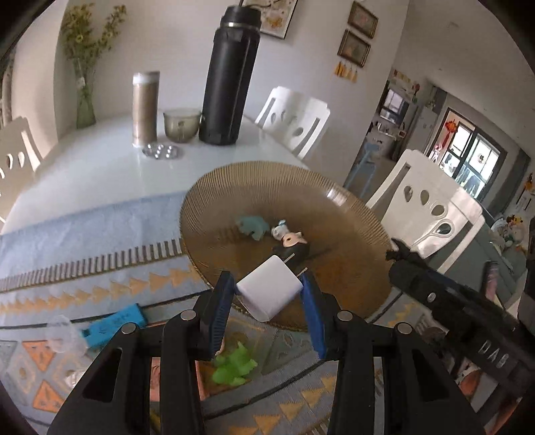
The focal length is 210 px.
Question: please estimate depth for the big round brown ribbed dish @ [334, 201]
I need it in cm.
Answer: around 31.7 cm

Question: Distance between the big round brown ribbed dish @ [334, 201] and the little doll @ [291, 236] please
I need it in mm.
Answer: around 110 mm

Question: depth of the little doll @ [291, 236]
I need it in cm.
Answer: around 26.2 cm

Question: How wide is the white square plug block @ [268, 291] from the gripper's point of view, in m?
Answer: around 0.032 m

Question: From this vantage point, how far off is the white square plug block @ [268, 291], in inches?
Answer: around 4.0 in

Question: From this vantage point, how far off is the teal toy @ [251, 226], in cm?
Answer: around 28.1 cm

